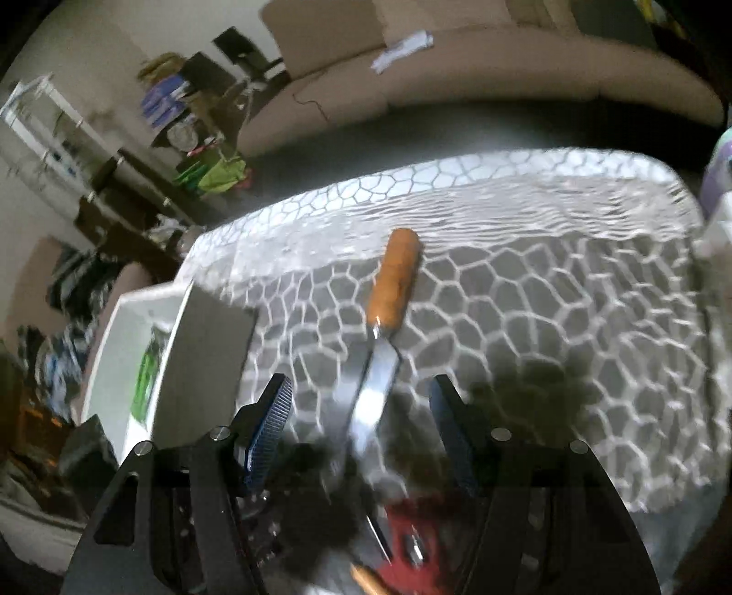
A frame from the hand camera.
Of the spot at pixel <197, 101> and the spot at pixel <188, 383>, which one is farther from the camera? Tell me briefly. The spot at pixel <197, 101> is further away.
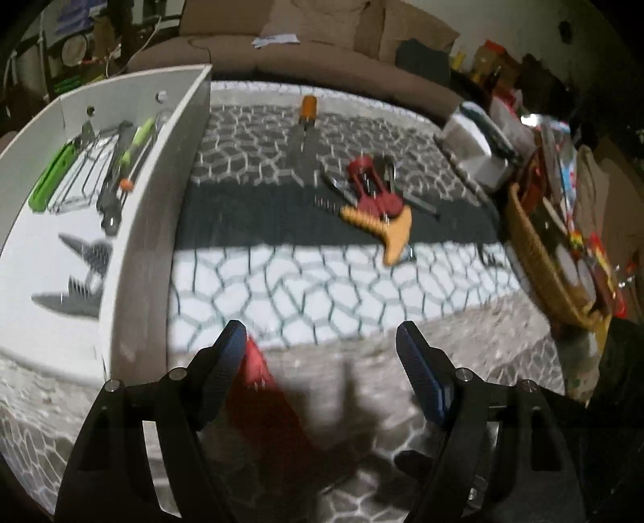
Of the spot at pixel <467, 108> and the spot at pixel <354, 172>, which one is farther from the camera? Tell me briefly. The spot at pixel <467, 108> is further away.
